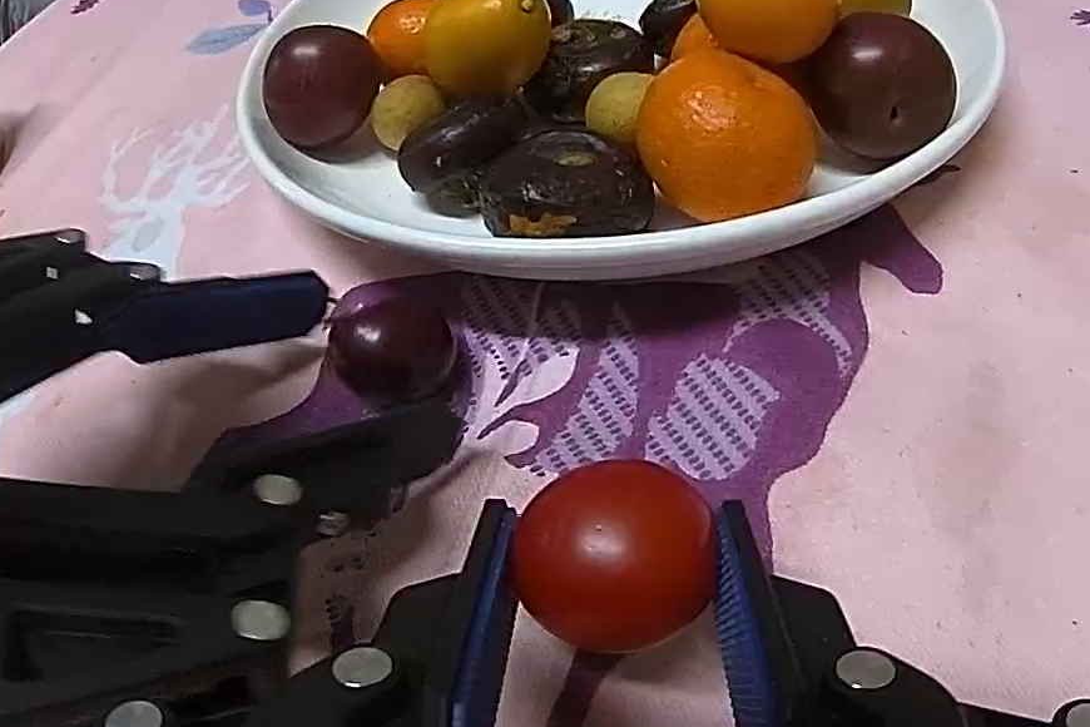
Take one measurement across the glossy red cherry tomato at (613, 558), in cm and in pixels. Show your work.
Actual span ≈ 3.0 cm
Opposite edges: (613, 460), (613, 658)
Span in the image = 658 − 460 = 198 px
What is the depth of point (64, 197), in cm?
26.6
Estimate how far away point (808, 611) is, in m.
0.092
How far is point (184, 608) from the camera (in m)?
0.090
